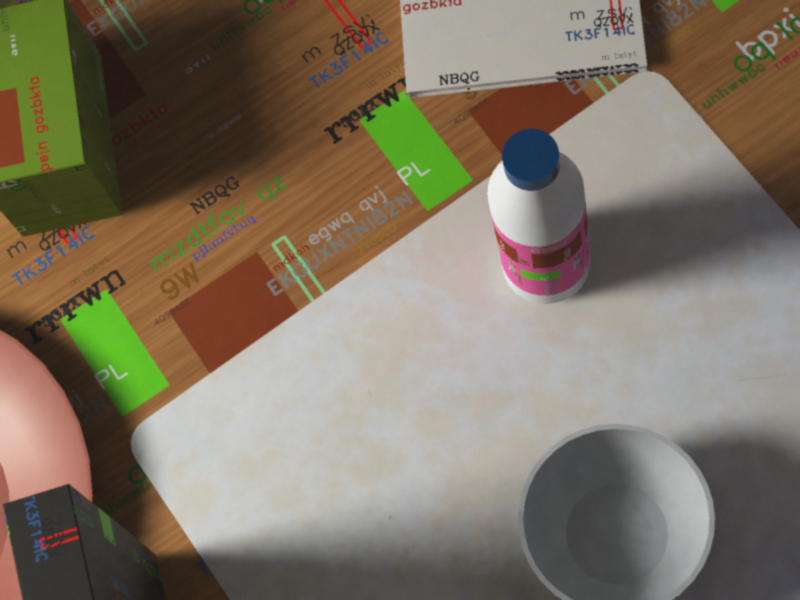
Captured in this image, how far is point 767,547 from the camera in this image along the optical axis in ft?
3.39

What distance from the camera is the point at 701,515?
3.333 ft

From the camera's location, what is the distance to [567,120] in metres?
1.14

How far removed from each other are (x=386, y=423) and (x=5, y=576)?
0.24 metres

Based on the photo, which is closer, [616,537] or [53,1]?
[616,537]

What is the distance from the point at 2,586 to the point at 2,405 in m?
0.11

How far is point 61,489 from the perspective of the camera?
0.92 metres

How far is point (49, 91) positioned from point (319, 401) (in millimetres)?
246

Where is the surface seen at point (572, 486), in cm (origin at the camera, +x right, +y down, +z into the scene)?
(9.8, 10.6, 104.9)

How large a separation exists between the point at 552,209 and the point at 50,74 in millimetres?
326

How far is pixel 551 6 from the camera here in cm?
115.6

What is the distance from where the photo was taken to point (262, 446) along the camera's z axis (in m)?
1.09

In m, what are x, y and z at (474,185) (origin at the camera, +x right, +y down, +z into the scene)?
(0.046, -0.070, 1.131)

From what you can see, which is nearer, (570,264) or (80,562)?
(80,562)

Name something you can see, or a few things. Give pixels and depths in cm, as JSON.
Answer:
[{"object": "bowl", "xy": [616, 516], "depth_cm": 104.7}]

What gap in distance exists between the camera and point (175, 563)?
3.527 ft

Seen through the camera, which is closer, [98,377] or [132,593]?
[132,593]

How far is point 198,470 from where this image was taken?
1.09m
